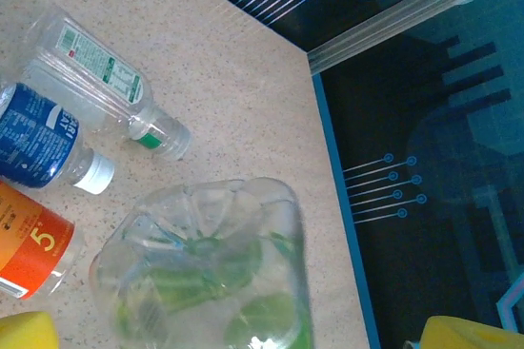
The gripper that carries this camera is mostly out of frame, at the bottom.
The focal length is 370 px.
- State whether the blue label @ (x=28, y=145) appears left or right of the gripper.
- left
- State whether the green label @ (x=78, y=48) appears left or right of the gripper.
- left
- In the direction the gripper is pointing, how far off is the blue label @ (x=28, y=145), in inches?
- Approximately 6.1 in.
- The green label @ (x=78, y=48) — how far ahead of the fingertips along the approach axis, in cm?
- Approximately 23.0 cm.
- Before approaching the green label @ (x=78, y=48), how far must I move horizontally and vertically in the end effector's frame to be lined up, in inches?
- Left: 4.8 in; up: 1.9 in.
